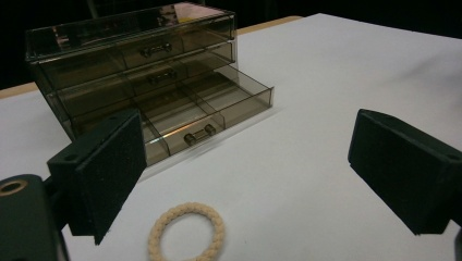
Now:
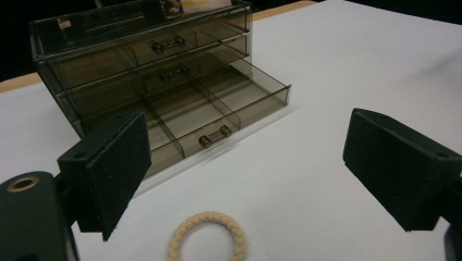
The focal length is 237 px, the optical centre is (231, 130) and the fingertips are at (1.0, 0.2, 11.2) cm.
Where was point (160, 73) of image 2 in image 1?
[148, 76]
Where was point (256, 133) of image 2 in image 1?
[241, 132]
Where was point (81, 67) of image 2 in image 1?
[71, 69]
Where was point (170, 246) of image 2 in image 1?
[151, 235]
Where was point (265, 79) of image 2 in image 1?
[250, 84]
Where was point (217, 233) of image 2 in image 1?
[198, 223]
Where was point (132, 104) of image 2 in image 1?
[121, 106]
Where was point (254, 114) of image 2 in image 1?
[239, 115]
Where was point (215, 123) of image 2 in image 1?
[199, 122]
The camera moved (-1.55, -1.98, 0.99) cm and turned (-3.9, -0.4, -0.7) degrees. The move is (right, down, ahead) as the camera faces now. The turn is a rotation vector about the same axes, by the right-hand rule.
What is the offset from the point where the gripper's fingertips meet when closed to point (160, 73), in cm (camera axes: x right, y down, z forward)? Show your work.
Same point in image 1: (148, 76)
Lens distortion: small
With the camera's turn undone = (148, 76) rotated by (3.9, 0.4, 0.7) degrees = (149, 58)
Parallax in y = 58 − 73 = -15 px
Pixels from centre = 58 − 130 = -72 px
Depth = (focal length × move down − pixels from centre × move ahead) / parallax = (237 × (-1.98) − (-72) × 0.99) / (-15) = (-469.26 − (-71.28)) / (-15) = -397.98 / (-15) = 26.5 cm
Right of the camera = (x − centre x) × depth / focal length = (160 − 231) × 26.5 / 237 = -7.9 cm
Down from the camera = (y − centre y) × depth / focal length = (73 − 130) × 26.5 / 237 = -6.4 cm
From the fingertips = (right, down, depth) − fingertips = (-7.9, -6.4, 26.5) − (1.0, 0.2, 11.2) = (-8.9, -6.6, 15.3) cm
Is that point where the fingertips would close? no
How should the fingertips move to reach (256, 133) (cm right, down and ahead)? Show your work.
Same point in image 1: (241, 132)
Lens distortion: small
With the camera's turn undone = (241, 132) rotated by (3.9, 0.4, 0.7) degrees = (243, 116)
Parallax in y = 116 − 133 = -17 px
Pixels from centre = 116 − 130 = -14 px
Depth = (focal length × move down − pixels from centre × move ahead) / parallax = (237 × (-1.98) − (-14) × 0.99) / (-17) = (-469.26 − (-13.86)) / (-17) = -455.4 / (-17) = 26.8 cm
Right of the camera = (x − centre x) × depth / focal length = (256 − 231) × 26.8 / 237 = 2.8 cm
Down from the camera = (y − centre y) × depth / focal length = (133 − 130) × 26.8 / 237 = 0.3 cm
From the fingertips = (right, down, depth) − fingertips = (2.8, 0.3, 26.8) − (1.0, 0.2, 11.2) = (1.8, 0.1, 15.6) cm
Is that point where the fingertips would close? no
